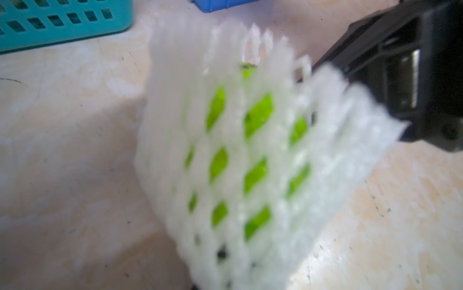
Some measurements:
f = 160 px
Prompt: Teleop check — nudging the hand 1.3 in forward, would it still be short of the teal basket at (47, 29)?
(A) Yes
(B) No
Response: (A) Yes

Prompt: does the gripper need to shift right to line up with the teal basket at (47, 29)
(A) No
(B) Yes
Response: (A) No

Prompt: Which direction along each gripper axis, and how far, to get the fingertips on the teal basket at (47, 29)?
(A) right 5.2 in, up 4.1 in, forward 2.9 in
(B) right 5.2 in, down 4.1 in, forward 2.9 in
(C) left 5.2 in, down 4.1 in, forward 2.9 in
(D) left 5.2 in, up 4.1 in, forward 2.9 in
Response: (D) left 5.2 in, up 4.1 in, forward 2.9 in

